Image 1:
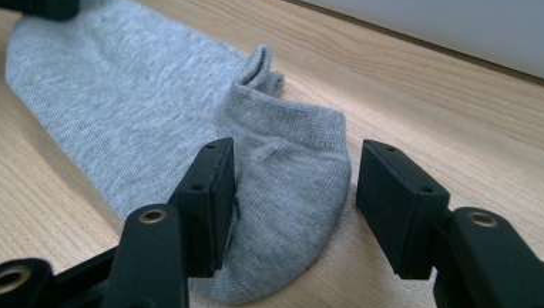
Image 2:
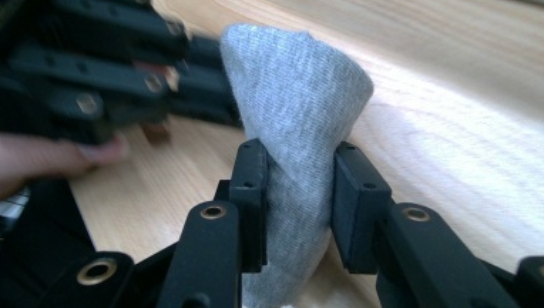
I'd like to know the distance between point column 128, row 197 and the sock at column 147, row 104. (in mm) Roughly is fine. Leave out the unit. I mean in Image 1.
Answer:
41
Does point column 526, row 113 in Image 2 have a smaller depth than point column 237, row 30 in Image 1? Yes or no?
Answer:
Yes.
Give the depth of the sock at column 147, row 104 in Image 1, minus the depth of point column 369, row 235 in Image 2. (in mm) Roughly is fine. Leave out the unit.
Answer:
46
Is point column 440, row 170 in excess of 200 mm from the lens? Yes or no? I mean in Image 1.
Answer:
No.
